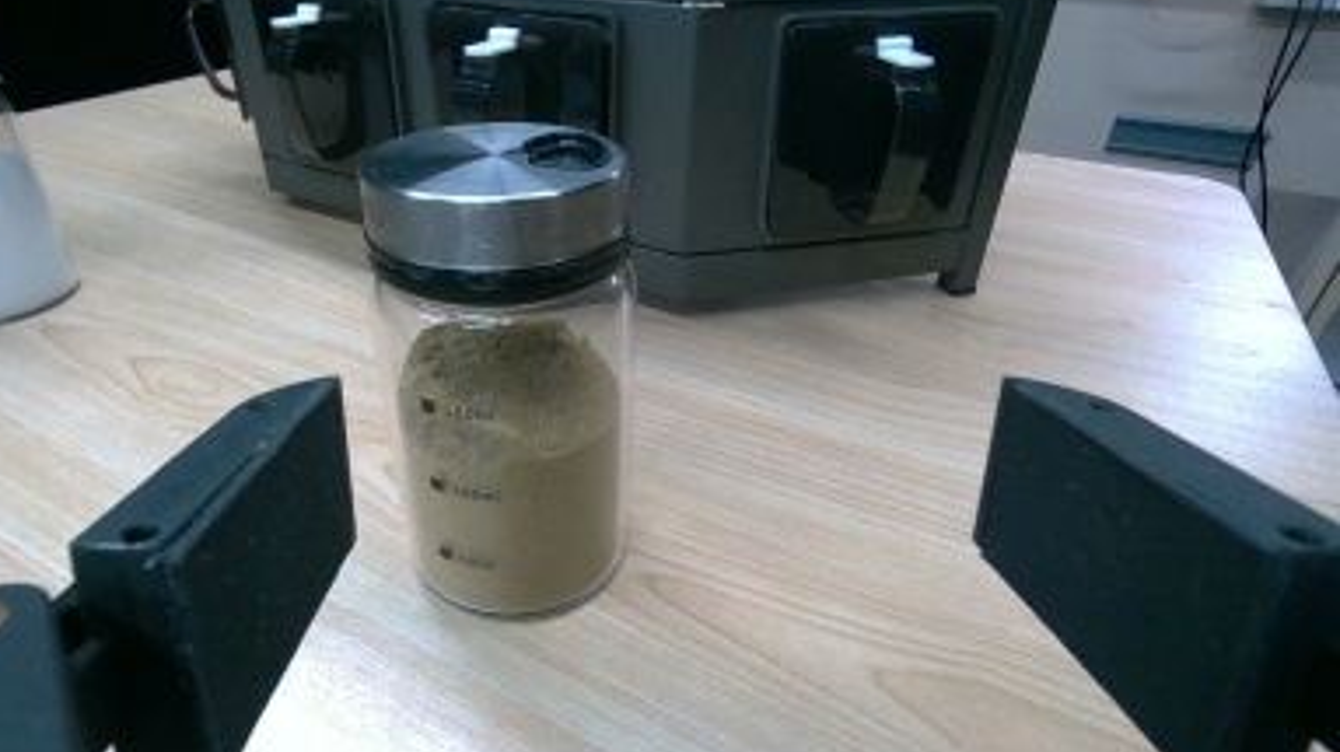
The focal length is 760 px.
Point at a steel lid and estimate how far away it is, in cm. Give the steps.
Pixel: (488, 197)
Endpoints: (362, 197), (624, 197)
Apparent span = 624 - 362 = 262 px
Physical span ~ 5.3 cm
Depth = focal length * physical span / apparent span = 760 * 5.3 / 262 = 15.4 cm
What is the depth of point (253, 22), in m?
0.368
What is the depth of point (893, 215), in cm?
29.1
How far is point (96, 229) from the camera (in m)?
0.421
